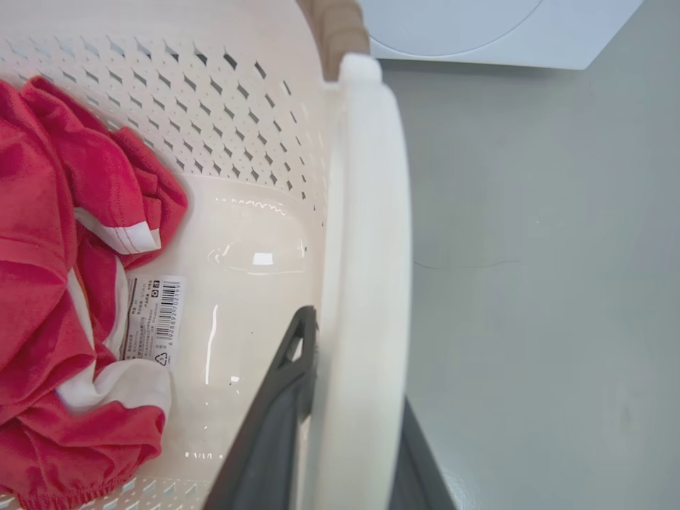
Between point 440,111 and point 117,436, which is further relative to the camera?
point 440,111

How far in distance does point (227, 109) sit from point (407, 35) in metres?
0.12

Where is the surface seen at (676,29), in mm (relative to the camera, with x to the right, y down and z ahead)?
(213, -143, 212)

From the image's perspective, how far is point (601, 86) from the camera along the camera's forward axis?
8.28 inches

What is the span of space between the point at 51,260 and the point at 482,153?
0.754 ft

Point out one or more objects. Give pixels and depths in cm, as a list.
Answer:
- washing machine (494,29): 18.7 cm
- barcode sticker (154,319): 19.1 cm

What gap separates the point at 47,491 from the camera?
0.445 ft

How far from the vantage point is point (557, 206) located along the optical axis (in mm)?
203

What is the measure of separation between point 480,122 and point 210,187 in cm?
16.8

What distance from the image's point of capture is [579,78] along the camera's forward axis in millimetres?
212

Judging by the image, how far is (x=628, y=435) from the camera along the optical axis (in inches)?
7.26

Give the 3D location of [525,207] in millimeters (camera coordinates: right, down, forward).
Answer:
(108, -28, 205)

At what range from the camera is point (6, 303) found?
0.13m

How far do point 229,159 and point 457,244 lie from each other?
0.14 meters

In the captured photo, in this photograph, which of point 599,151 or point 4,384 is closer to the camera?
point 4,384

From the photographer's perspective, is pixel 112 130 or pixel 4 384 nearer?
pixel 4 384

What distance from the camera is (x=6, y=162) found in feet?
0.45

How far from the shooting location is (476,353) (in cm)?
19.7
